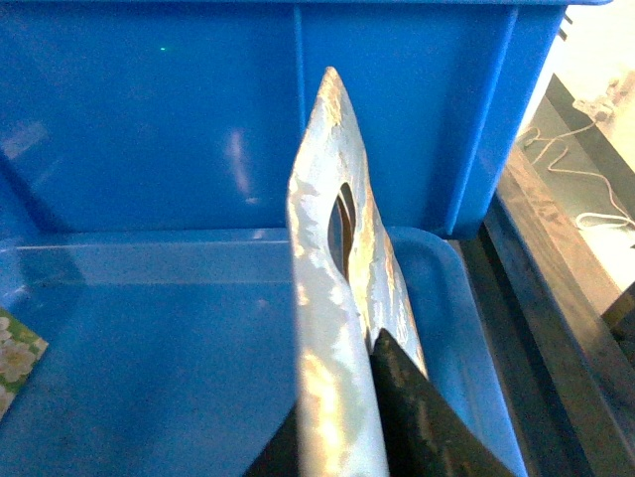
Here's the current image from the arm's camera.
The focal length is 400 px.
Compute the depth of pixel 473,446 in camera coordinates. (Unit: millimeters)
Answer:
63 millimeters
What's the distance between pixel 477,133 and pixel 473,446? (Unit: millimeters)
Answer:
196 millimeters
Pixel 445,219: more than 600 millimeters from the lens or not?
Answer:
no
